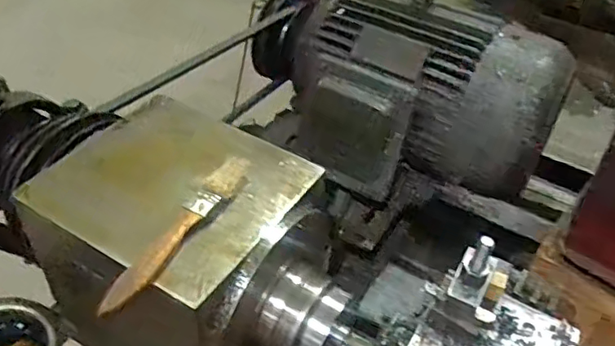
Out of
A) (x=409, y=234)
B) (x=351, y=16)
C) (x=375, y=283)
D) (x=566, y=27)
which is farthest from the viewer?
(x=566, y=27)

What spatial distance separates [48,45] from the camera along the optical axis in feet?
4.02

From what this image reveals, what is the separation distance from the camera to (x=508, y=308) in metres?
0.48

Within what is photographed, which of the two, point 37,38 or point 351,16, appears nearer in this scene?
point 351,16

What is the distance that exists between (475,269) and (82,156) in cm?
31.5

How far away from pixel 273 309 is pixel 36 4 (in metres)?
1.04

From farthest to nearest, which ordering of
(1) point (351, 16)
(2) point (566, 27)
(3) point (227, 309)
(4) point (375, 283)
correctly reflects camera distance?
1. (2) point (566, 27)
2. (4) point (375, 283)
3. (1) point (351, 16)
4. (3) point (227, 309)

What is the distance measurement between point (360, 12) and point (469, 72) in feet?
0.49

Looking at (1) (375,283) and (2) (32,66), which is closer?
(1) (375,283)

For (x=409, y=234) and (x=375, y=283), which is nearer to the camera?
(x=375, y=283)

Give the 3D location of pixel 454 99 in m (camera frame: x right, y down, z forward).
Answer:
(0.156, -0.077, 0.614)

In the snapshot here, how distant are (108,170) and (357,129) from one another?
0.849 feet

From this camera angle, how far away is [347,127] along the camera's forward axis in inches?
24.32

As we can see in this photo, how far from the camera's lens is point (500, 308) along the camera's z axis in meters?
0.47

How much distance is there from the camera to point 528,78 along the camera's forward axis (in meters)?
0.59

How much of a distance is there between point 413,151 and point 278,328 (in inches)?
11.50

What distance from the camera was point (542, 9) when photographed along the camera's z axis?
117.6 cm

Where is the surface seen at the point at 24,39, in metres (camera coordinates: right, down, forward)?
(-0.576, -0.272, 1.184)

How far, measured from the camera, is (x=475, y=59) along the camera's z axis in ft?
2.03

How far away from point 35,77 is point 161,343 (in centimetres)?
93.0

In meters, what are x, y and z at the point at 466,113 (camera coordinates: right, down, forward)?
(0.166, -0.063, 0.609)

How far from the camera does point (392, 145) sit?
0.61 m

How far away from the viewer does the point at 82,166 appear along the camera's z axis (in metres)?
0.46
